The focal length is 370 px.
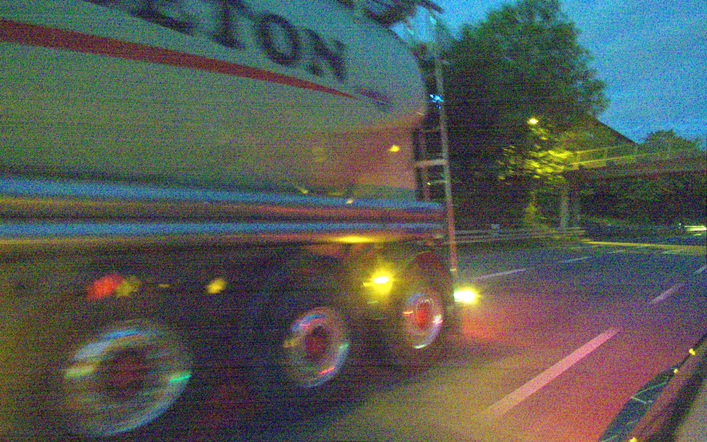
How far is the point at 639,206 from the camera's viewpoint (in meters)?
45.6

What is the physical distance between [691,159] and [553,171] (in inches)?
310

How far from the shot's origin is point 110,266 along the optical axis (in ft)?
7.90

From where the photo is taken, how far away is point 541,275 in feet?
32.4

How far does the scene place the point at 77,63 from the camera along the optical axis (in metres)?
1.86

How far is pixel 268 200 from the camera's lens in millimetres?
2554

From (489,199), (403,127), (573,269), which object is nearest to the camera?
(403,127)

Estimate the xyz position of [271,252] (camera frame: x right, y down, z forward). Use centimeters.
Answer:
(-66, 29, 314)

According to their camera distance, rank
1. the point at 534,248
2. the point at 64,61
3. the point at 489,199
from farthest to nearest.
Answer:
the point at 489,199
the point at 534,248
the point at 64,61

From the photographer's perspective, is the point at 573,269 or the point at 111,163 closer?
the point at 111,163

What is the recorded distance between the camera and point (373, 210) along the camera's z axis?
337 centimetres

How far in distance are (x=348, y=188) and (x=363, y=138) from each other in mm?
440

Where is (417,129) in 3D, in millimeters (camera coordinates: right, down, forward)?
(710, -866, 3777)

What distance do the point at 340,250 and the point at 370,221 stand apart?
0.56m

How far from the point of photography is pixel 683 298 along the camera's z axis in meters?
6.94

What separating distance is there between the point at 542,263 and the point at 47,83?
546 inches

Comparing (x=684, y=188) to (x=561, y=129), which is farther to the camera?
(x=684, y=188)

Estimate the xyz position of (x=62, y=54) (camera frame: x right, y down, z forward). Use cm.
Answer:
(-142, -77, 181)

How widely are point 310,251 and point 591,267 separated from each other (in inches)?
454

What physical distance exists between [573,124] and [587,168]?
204 inches

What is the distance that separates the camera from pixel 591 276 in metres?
9.56

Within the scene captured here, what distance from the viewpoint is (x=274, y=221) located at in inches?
104

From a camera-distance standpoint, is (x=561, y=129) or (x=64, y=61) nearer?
(x=64, y=61)
